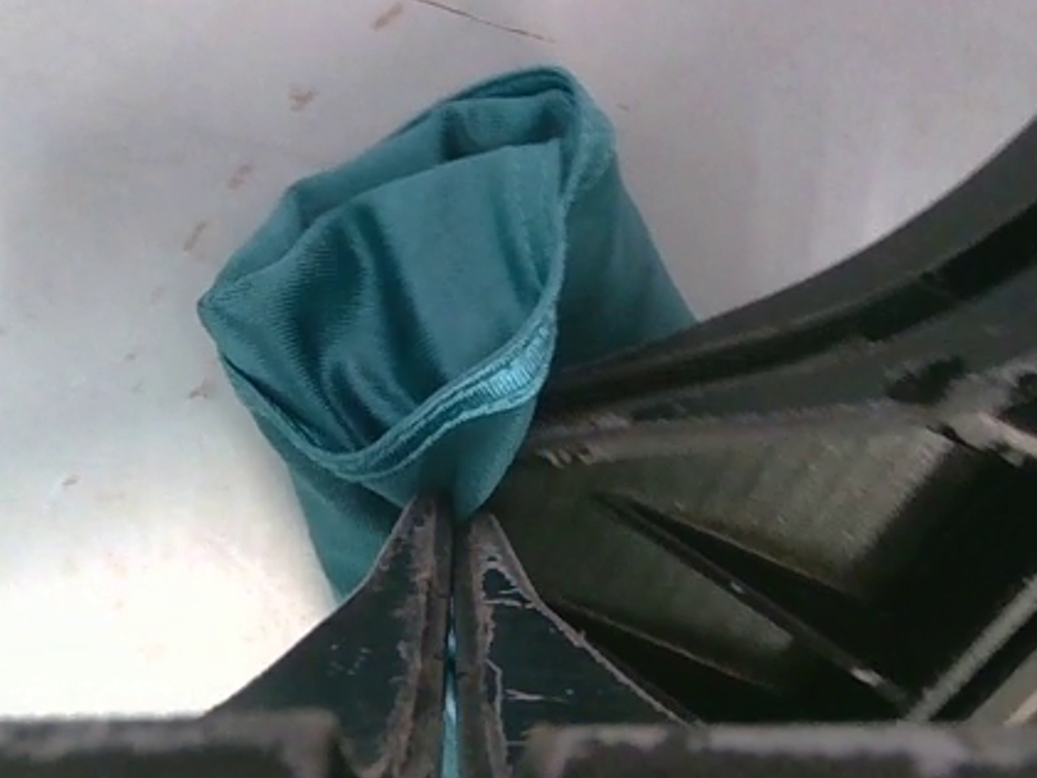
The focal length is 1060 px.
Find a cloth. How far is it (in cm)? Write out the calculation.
Location: (451, 269)
Opposite edges: (258, 423), (636, 211)
Span in the image = √((636 − 258)² + (423 − 211)²) = 433 px
Actual span ≈ 6.6 cm
Depth = focal length × actual span ÷ span in the image = 1060 × 6.6 ÷ 433 = 16.2 cm
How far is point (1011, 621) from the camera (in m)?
0.133
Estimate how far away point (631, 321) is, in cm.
17.1
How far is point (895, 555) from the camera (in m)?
0.146
